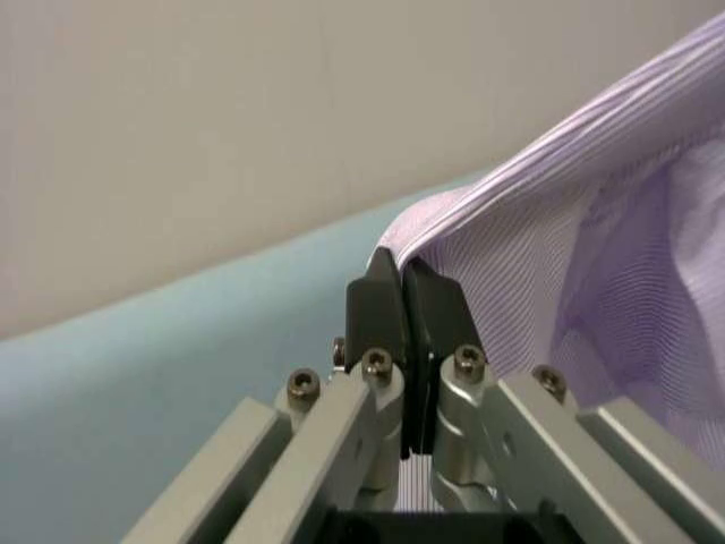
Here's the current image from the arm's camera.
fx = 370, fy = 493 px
Question: What's the camera's distance to the spot at pixel <100, 158>? Answer in a sentence.
Answer: Its depth is about 44.2 centimeters.

Question: i need the depth for the spot at pixel <150, 425>
Tell me briefly.
Answer: 41.3 centimeters, roughly.

Question: farther from camera: the spot at pixel <179, 423> or the spot at pixel <438, 83>? Tell me briefly.
Answer: Probably the spot at pixel <438, 83>.

Question: Is the spot at pixel <384, 151> less than 90 centimeters out from the lens? Write 1 for yes and 0 for no.
Answer: 1

Question: Is the spot at pixel <259, 138> at a shallower depth than the spot at pixel <241, 388>? Write 1 for yes and 0 for no.
Answer: 0

